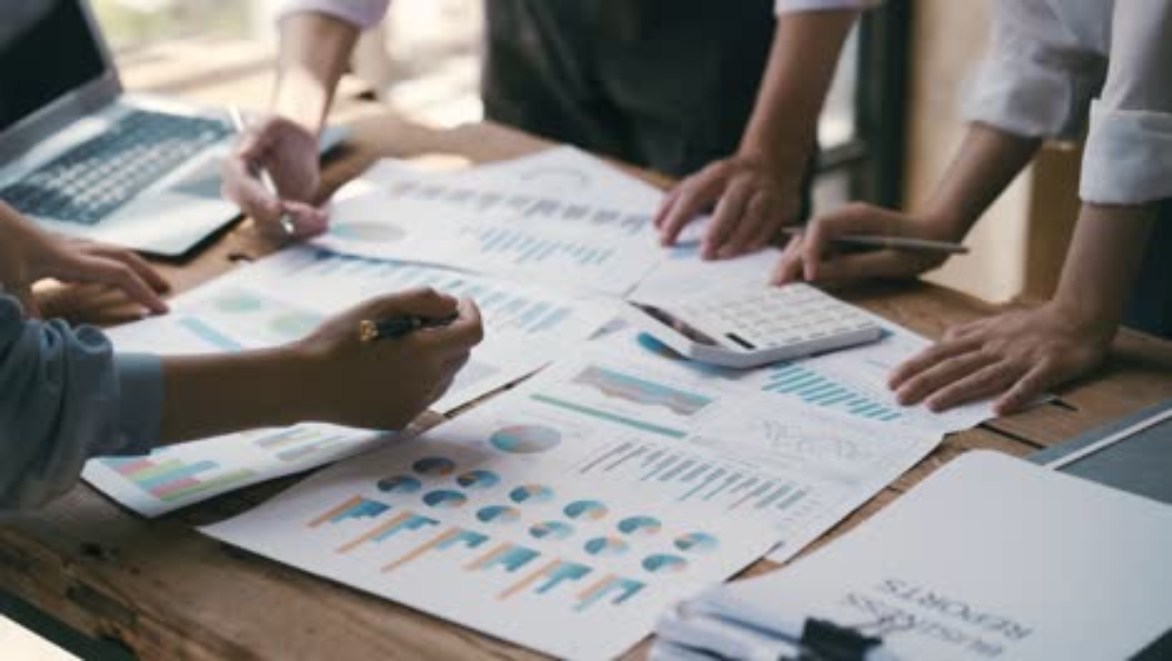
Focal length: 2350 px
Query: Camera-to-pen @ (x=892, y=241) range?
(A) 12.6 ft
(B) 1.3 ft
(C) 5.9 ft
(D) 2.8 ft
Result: (C) 5.9 ft
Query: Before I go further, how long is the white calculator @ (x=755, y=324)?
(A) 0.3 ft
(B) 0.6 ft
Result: (B) 0.6 ft
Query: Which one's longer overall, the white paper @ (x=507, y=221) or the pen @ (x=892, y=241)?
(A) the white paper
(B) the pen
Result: (A) the white paper
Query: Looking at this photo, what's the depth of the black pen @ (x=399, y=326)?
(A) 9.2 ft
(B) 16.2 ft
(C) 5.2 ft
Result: (C) 5.2 ft
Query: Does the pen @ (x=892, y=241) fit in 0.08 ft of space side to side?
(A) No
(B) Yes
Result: (B) Yes
